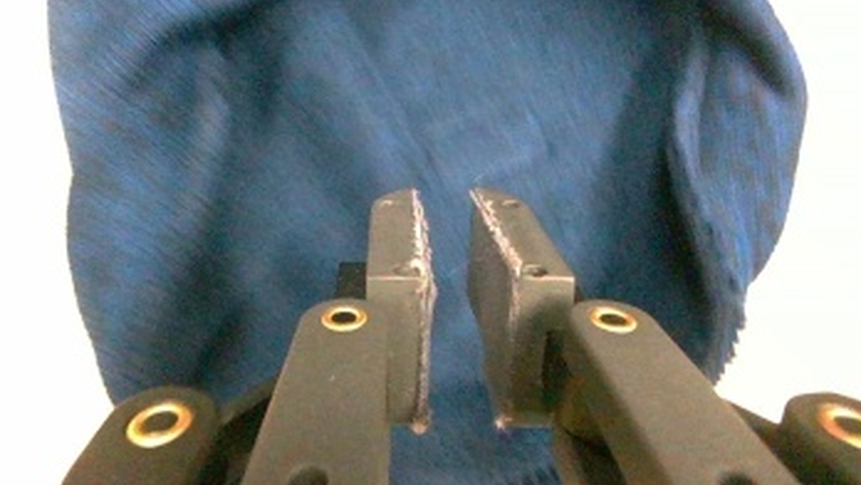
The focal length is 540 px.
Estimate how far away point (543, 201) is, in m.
0.163
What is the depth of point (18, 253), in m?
0.144
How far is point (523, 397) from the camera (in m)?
0.082
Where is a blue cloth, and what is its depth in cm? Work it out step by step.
Pixel: (322, 55)
Edges: (70, 199), (788, 199)
Apparent span = 788 - 70 = 718 px
Real span ≈ 19.9 cm
Depth = focal length · real span / apparent span = 540 · 19.9 / 718 = 15.0 cm
